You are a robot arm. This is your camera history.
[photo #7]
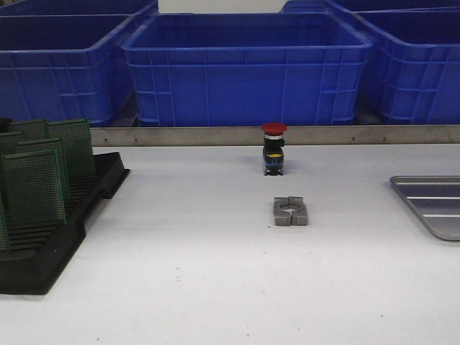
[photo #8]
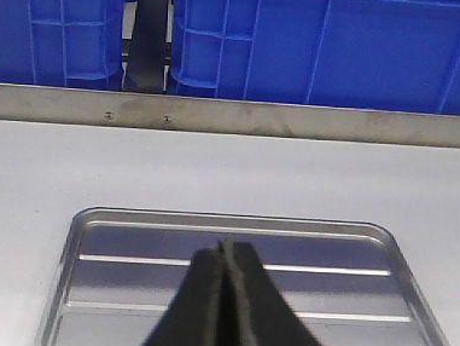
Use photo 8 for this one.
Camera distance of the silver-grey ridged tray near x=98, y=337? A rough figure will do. 35 cm
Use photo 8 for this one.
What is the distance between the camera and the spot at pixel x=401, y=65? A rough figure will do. 58 cm
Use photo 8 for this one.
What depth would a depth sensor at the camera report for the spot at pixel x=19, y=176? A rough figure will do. 49 cm
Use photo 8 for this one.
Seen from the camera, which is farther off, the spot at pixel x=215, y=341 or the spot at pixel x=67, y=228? the spot at pixel x=67, y=228
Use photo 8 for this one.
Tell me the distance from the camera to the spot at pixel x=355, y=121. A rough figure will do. 60 cm
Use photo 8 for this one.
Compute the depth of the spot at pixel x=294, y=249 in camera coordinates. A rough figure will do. 44 cm
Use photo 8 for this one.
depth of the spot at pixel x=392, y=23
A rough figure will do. 55 cm
